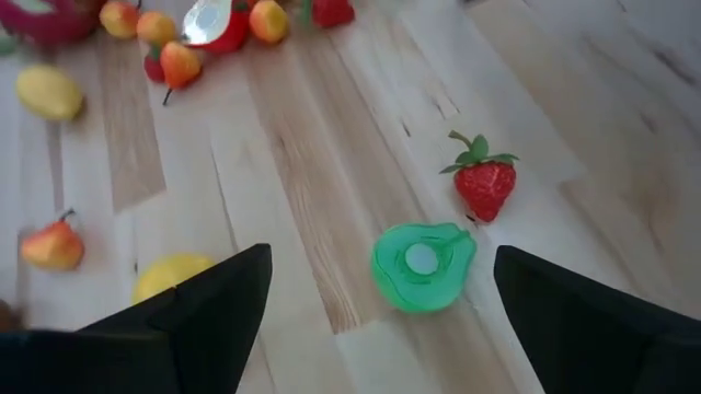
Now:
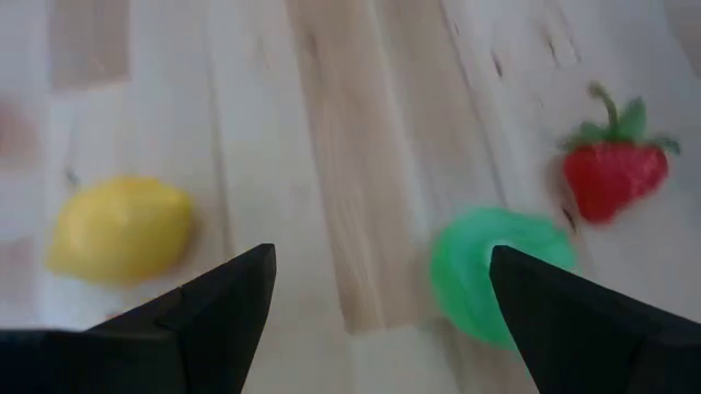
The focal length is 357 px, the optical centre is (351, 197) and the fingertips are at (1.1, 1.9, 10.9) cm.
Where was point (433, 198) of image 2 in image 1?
[376, 226]
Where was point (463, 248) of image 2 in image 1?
[389, 254]
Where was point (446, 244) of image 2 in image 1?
[377, 253]
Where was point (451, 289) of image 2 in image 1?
[387, 283]
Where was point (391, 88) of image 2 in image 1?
[337, 159]
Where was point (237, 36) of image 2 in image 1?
[231, 147]
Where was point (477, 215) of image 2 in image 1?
[397, 230]
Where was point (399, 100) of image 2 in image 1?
[344, 165]
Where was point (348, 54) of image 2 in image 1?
[305, 143]
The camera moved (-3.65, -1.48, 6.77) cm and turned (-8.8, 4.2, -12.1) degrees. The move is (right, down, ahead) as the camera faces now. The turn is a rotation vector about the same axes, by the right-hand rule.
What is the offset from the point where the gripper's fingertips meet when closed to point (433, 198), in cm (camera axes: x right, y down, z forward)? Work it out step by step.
Match in image 1: (376, 226)
Lens distortion: small
Without the rotation = (376, 226) rotated by (8.8, -4.2, 12.1) degrees = (349, 173)
Disparity in x = 349 - 433 = -84 px
Pixels from centre = 349 - 351 = -2 px
Depth = (focal length * move right - pixels from centre * move ahead) / disparity = (357 * (-3.65) - (-2) * 6.77) / (-84) = (-1303.05 - (-13.54)) / (-84) = -1289.51 / (-84) = 15.4 cm
Right of the camera = (x - centre x) * depth / focal length = (433 - 351) * 15.4 / 357 = 3.5 cm
Down from the camera = (y - centre y) * depth / focal length = (198 - 197) * 15.4 / 357 = 0.0 cm
From the fingertips = (right, down, depth) - fingertips = (3.5, 0.0, 15.4) - (1.1, 1.9, 10.9) = (2.4, -1.9, 4.5) cm
Between the fingers? no
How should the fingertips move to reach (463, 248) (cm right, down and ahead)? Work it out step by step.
Match in image 1: (389, 254)
Lens distortion: small
Without the rotation = (389, 254) rotated by (8.8, -4.2, 12.1) degrees = (356, 203)
Disparity in x = 356 - 463 = -107 px
Pixels from centre = 356 - 351 = 5 px
Depth = (focal length * move right - pixels from centre * move ahead) / disparity = (357 * (-3.65) - 5 * 6.77) / (-107) = (-1303.05 - 33.85) / (-107) = -1336.9 / (-107) = 12.5 cm
Right of the camera = (x - centre x) * depth / focal length = (463 - 351) * 12.5 / 357 = 3.9 cm
Down from the camera = (y - centre y) * depth / focal length = (248 - 197) * 12.5 / 357 = 1.8 cm
From the fingertips = (right, down, depth) - fingertips = (3.9, 1.8, 12.5) - (1.1, 1.9, 10.9) = (2.8, -0.1, 1.6) cm
Between the fingers? maybe
